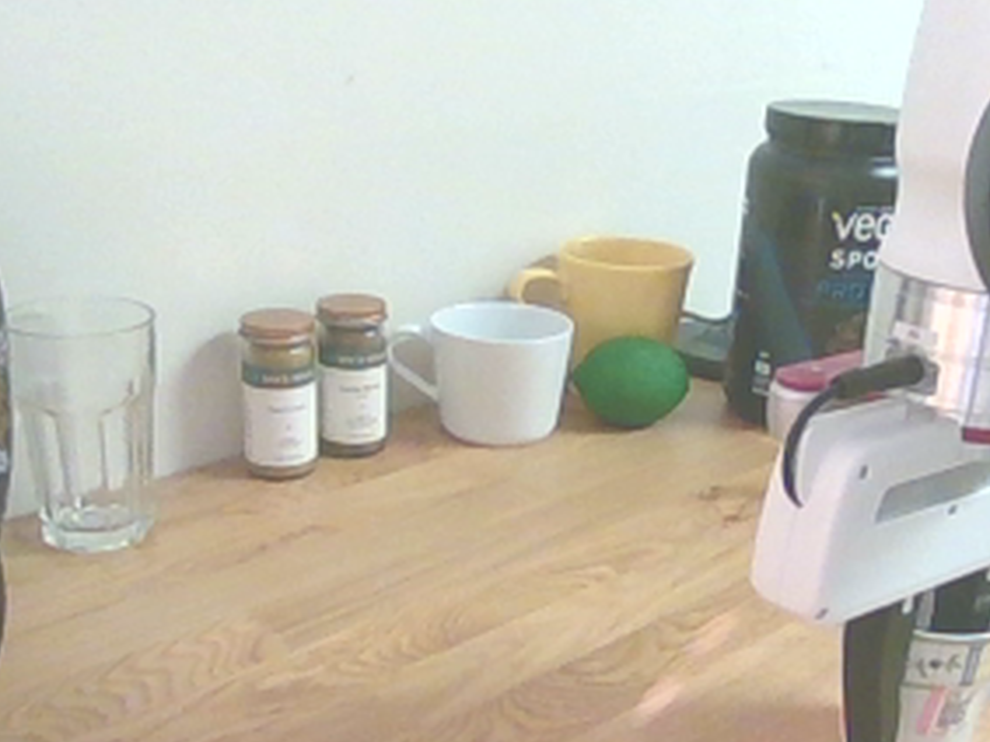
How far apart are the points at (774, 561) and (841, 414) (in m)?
0.061
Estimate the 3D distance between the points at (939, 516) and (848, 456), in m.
0.069
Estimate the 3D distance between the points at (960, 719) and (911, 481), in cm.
15.4
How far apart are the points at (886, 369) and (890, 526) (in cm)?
6.0
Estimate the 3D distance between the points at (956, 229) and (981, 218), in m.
0.099
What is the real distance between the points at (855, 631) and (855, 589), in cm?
5.9
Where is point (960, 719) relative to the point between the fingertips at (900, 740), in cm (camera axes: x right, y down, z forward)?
2.8, -0.9, 0.3
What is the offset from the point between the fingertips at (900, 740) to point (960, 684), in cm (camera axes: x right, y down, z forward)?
2.5, -2.6, -0.7
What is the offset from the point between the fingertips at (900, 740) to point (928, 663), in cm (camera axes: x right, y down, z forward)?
1.4, -3.5, 0.5
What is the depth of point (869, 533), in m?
0.513
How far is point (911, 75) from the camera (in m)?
0.498
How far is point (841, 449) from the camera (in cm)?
49.4
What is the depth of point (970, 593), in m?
0.596
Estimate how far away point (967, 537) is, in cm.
55.5
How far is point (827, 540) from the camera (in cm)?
50.0
